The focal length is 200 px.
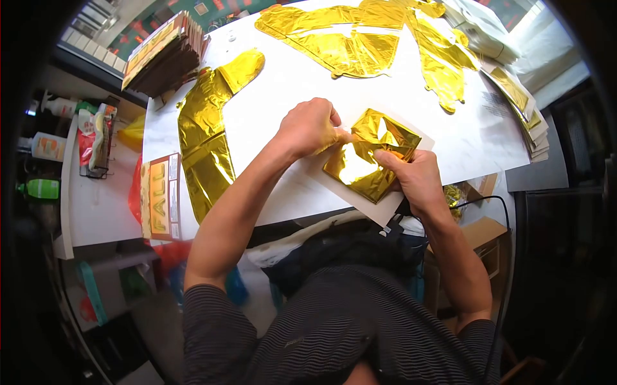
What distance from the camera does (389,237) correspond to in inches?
18.51

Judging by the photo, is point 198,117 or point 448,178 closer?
point 448,178

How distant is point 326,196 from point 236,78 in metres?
0.327

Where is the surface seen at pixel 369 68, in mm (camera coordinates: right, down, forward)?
(109, -277, 321)

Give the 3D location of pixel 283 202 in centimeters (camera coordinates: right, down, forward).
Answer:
(-5.4, -0.3, 33.8)

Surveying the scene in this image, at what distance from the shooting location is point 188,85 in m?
0.361

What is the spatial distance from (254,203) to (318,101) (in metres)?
0.163

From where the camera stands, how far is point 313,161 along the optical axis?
1.087ft

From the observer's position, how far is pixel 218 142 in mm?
347

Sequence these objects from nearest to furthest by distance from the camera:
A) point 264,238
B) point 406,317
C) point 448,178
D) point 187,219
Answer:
point 406,317
point 448,178
point 187,219
point 264,238

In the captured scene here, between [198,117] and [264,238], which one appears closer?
[198,117]

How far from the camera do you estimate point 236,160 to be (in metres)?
0.347

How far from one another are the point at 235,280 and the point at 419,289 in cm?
86.3

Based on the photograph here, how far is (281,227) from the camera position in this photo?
564mm

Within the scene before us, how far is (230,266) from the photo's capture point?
0.257 metres

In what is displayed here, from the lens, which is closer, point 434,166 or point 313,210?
point 434,166

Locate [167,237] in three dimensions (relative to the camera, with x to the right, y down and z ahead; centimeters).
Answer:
(-33.8, 7.6, 35.8)

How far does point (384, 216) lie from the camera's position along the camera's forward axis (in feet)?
1.066

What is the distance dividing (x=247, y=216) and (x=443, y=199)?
0.870 feet

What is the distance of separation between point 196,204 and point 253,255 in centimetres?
22.0

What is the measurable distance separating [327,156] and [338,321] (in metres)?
0.262

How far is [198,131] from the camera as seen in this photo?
14.03 inches

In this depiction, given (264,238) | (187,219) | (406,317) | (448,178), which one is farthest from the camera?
(264,238)
